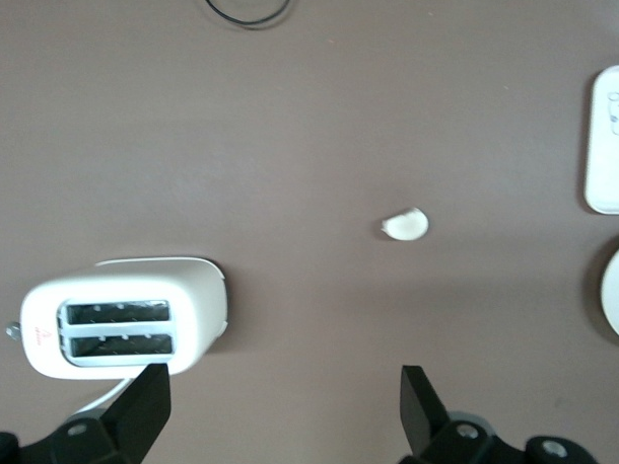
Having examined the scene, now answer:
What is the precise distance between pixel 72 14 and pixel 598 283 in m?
0.91

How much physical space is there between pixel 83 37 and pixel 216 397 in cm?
60.0

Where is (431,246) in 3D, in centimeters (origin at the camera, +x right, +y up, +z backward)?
(19.1, -2.3, -61.3)

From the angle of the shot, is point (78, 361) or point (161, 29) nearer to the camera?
point (78, 361)

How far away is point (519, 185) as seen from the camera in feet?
1.99

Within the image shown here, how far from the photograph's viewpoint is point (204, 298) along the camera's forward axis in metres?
0.51

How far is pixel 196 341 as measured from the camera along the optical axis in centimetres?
47.6

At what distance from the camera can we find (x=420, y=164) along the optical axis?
606mm

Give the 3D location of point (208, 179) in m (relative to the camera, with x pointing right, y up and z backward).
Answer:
(-0.157, 0.081, -0.612)

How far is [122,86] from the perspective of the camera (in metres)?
0.60

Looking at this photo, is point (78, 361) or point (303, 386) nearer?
point (78, 361)

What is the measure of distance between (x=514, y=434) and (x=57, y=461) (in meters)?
0.72

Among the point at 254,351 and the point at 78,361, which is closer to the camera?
the point at 78,361

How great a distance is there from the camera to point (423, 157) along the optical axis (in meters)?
0.60

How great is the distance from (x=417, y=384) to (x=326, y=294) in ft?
1.61

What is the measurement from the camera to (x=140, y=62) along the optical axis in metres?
0.60

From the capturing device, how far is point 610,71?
23.19 inches

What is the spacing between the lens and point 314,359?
627 mm

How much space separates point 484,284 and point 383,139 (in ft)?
0.91

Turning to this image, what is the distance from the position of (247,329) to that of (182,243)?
0.17 meters

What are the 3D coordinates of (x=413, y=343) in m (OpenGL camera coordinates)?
(0.166, -0.179, -0.623)
